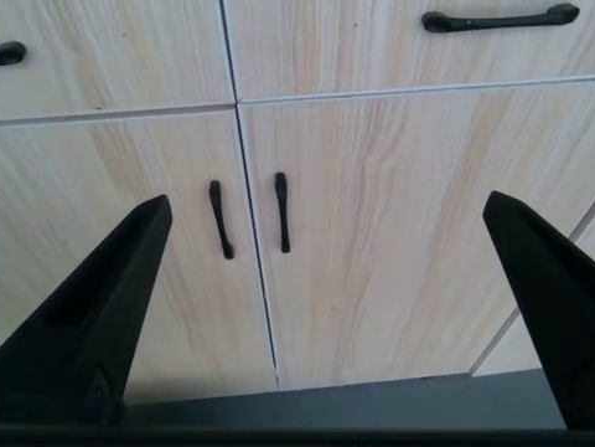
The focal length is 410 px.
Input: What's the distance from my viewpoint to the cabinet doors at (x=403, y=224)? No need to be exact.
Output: 55 cm
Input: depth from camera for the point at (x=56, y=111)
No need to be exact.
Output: 37 cm
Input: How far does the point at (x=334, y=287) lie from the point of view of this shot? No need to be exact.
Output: 64 cm
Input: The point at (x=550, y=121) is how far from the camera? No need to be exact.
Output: 46 cm
